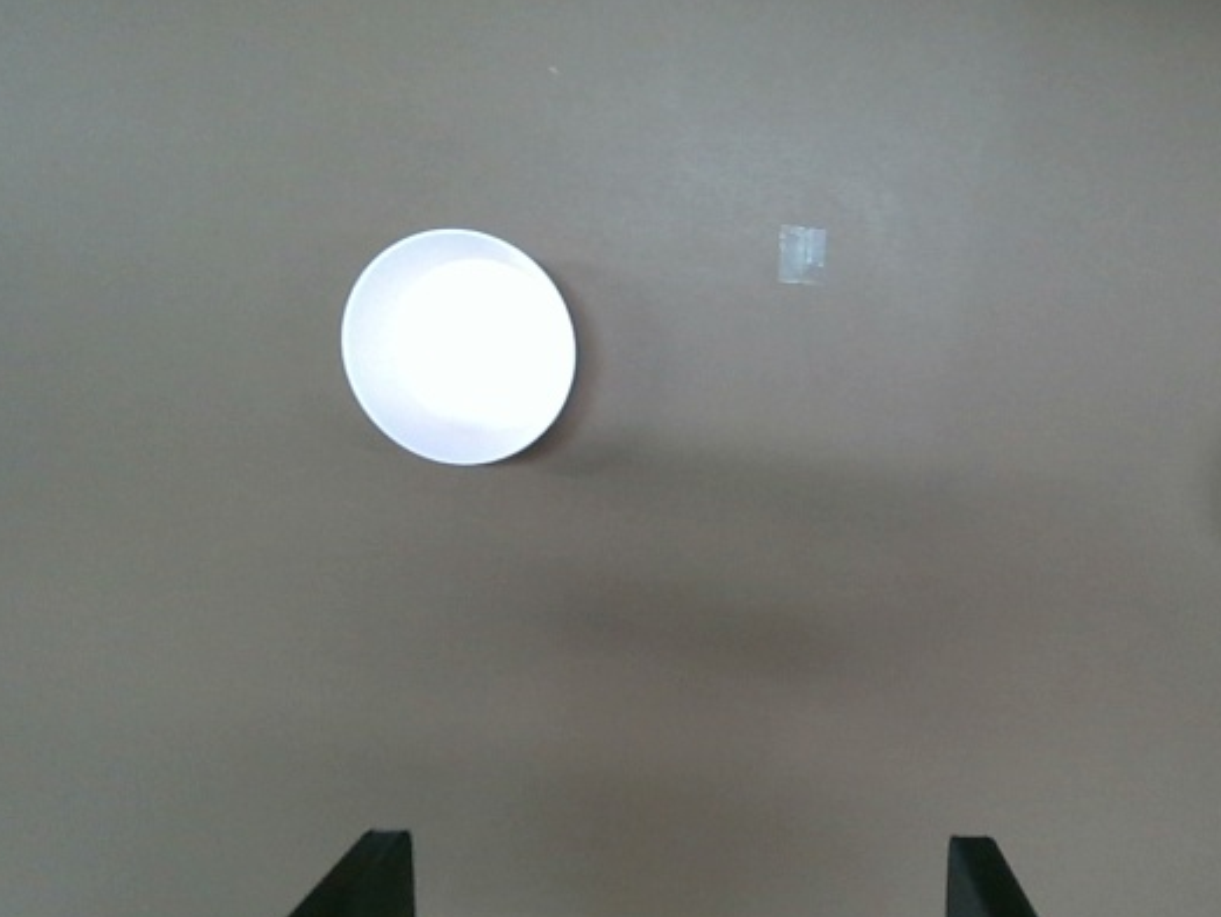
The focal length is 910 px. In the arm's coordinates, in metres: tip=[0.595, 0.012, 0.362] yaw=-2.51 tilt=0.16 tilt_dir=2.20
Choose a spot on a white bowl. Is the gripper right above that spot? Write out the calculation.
White bowl: pixel (457, 335)
Spot straight below the gripper: (723, 459)
Error right in the picture ≈ -0.145 m
Error up in the picture ≈ 0.074 m
Picture right, in the arm's axes = (cos(yaw), sin(yaw)) = (cos(-2.51), sin(-2.51)) = (-0.807, -0.590)
Picture up, in the arm's axes = (-sin(yaw), cos(yaw)) = (0.590, -0.807)
Move = error right * picture right + error up * picture up = -0.145 * (-0.807, -0.590) + 0.074 * (0.590, -0.807) = (0.161, 0.026) m
New position = tip + move = (0.595, 0.012) + (0.161, 0.026) = (0.756, 0.038) m
Length of the move = sqrt(0.161^2 + 0.026^2) = 0.163 m
Lined up (within 0.02 m)? 0.163 >= 0.02, so no
